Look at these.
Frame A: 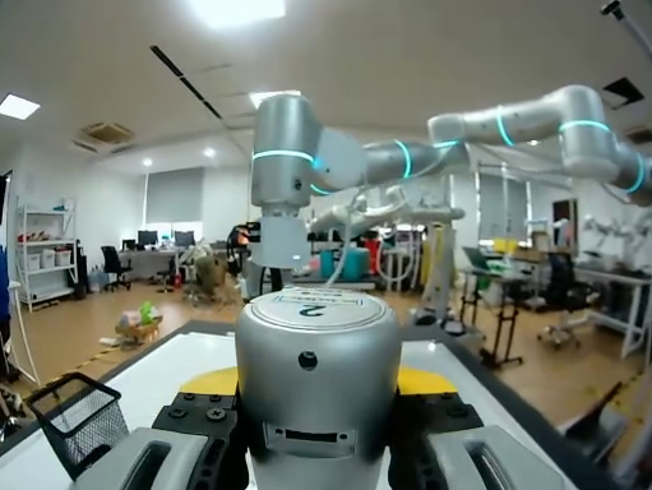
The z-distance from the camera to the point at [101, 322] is 7.5 ft.
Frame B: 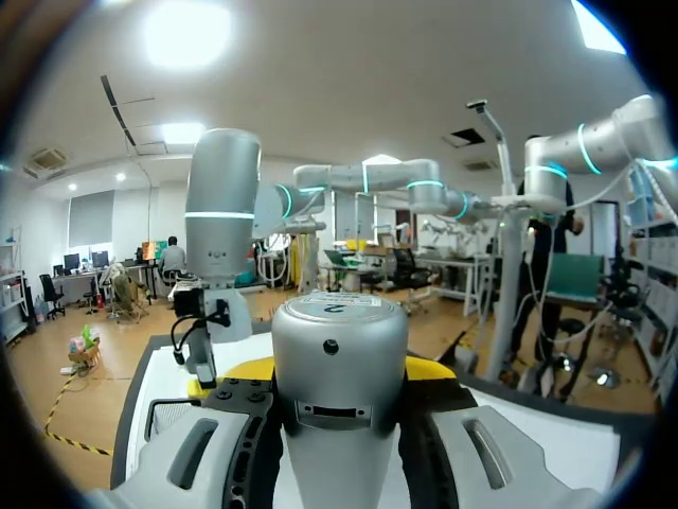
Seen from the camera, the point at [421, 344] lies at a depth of 6.8 ft.
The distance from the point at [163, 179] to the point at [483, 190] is 22.2 ft.
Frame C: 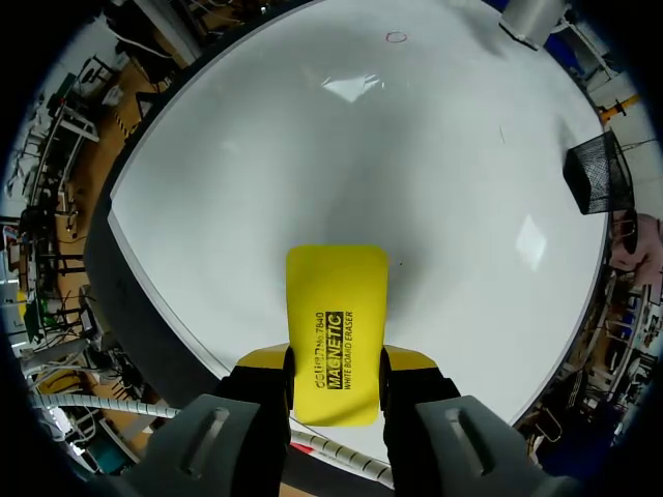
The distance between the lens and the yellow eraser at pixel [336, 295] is 0.3 ft.
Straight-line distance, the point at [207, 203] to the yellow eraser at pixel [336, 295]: 0.4 ft.
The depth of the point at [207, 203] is 0.5 ft.
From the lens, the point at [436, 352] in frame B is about 6.1 ft away.
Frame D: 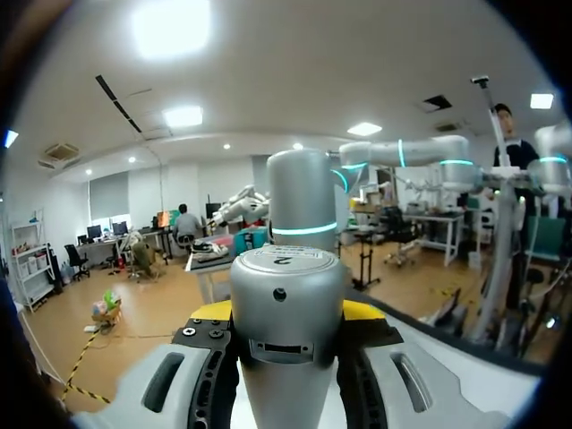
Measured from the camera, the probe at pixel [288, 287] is 0.2 ft away.
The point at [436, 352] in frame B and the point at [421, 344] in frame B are 0.8 ft apart.
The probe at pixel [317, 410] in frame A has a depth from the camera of 0.2 ft.
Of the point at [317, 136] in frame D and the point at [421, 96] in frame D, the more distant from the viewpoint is the point at [317, 136] in frame D.
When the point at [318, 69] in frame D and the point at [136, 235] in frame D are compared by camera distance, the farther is the point at [136, 235] in frame D.
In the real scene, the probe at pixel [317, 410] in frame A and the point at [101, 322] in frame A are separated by 11.7 ft, point to point.
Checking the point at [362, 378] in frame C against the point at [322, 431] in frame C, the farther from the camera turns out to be the point at [322, 431] in frame C.
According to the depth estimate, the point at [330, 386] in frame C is 0.3 ft from the camera.
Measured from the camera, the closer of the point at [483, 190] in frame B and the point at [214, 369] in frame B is the point at [214, 369] in frame B.
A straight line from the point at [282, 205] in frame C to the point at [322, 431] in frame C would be 0.7 ft long.
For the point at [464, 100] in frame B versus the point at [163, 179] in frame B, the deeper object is the point at [163, 179] in frame B.
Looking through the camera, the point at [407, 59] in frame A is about 6.6 ft away.
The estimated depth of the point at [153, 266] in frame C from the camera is 0.5 ft.
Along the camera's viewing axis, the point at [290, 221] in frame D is 0.8 ft out.
